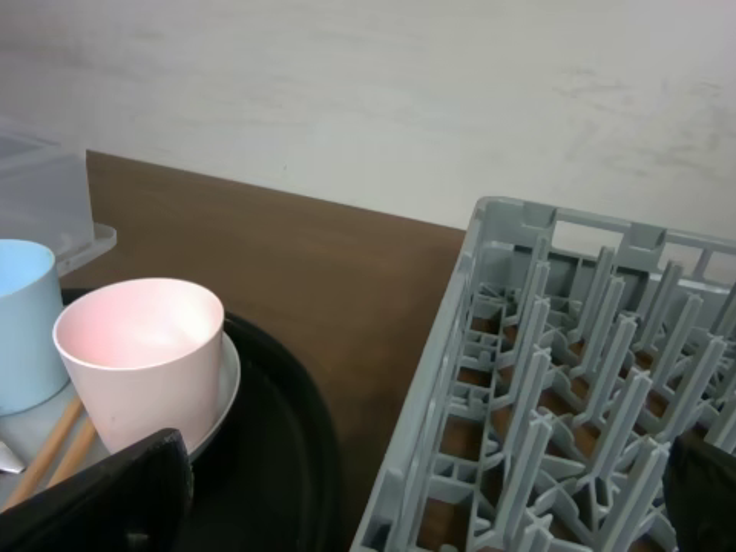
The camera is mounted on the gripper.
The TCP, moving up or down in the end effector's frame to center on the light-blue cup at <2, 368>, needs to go 8.7 centimetres down.
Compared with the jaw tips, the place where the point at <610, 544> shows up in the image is lower.
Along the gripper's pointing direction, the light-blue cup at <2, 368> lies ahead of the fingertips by 14.9 centimetres.
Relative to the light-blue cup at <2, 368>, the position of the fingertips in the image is lower.
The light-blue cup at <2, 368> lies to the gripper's left.
